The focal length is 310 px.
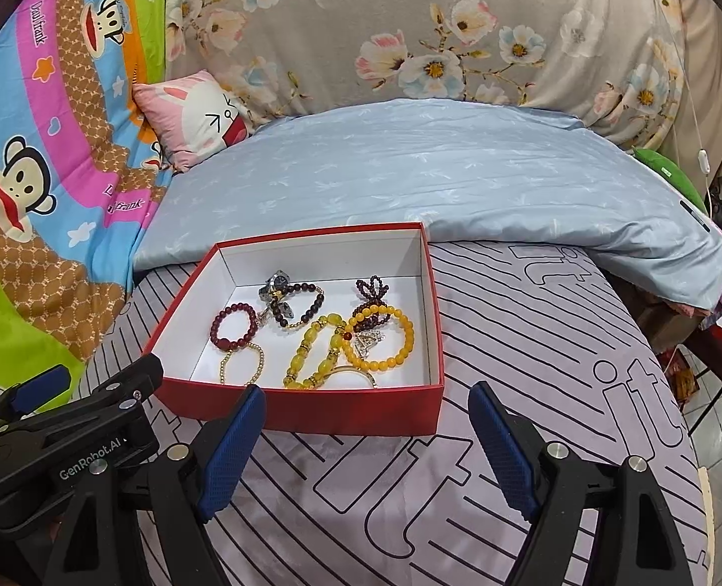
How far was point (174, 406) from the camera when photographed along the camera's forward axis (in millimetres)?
214

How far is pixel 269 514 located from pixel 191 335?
0.182 m

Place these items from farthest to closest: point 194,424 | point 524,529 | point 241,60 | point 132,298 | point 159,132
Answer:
point 241,60 > point 159,132 > point 132,298 > point 194,424 > point 524,529

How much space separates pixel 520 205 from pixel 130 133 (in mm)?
923

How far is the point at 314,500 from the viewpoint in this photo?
0.171m

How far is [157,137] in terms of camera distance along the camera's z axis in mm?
690

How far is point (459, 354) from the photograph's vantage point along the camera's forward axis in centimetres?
24.5

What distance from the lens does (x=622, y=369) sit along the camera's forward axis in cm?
19.7

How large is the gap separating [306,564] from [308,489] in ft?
0.183

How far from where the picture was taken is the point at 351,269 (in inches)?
12.96

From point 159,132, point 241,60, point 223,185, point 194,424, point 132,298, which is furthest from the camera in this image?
point 241,60

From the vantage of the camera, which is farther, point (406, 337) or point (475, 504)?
point (406, 337)

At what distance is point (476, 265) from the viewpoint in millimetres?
328

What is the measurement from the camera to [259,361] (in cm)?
26.6

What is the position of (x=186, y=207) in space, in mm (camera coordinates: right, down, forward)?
(-331, -166, 509)

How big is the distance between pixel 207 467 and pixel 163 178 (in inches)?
33.54

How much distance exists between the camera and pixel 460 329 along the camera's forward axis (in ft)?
0.866

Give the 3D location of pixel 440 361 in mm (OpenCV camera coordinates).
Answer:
(45, 39, 169)

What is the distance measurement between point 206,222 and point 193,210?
9.0 cm

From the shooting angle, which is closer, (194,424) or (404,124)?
(194,424)

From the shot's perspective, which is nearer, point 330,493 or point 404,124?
point 330,493

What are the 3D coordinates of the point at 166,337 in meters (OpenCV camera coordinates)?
(-0.171, 0.037, 0.232)

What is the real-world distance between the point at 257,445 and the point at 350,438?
0.072 meters
